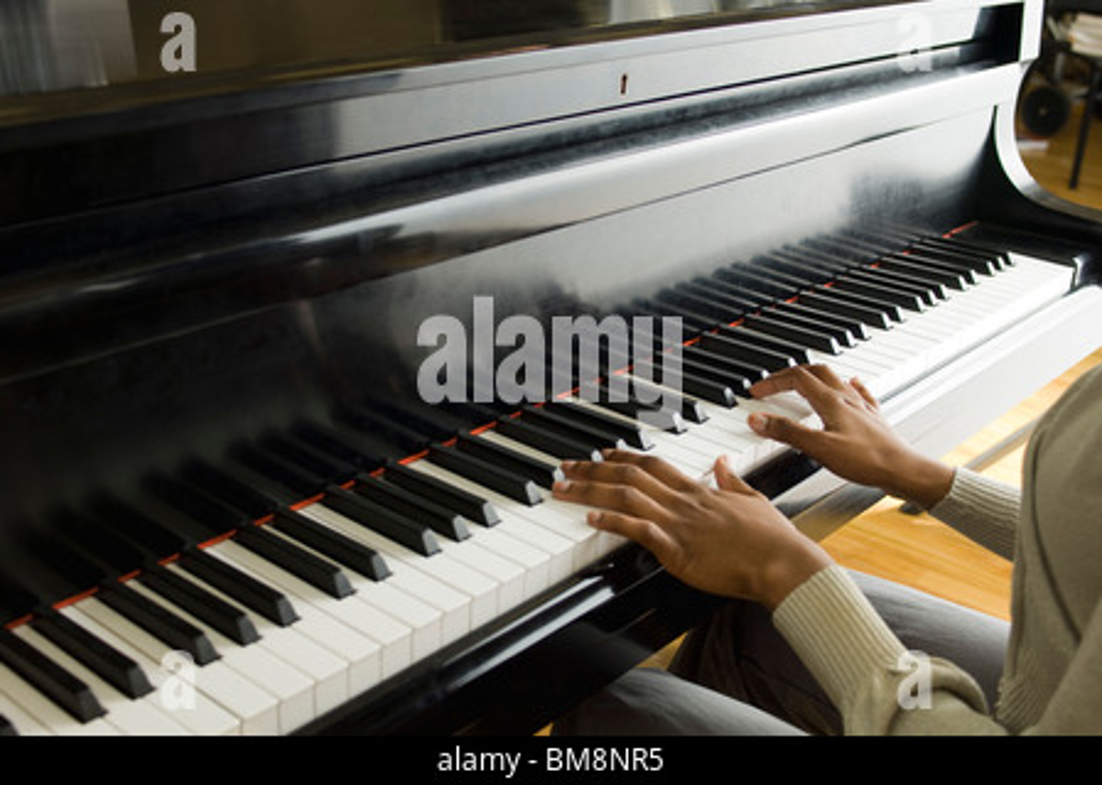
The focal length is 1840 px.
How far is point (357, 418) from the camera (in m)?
1.19
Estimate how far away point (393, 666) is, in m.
1.05
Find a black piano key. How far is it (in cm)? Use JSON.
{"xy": [94, 653], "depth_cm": 101.0}
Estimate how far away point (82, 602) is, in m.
1.07
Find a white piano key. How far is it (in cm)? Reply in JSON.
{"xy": [538, 516], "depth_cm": 117.3}
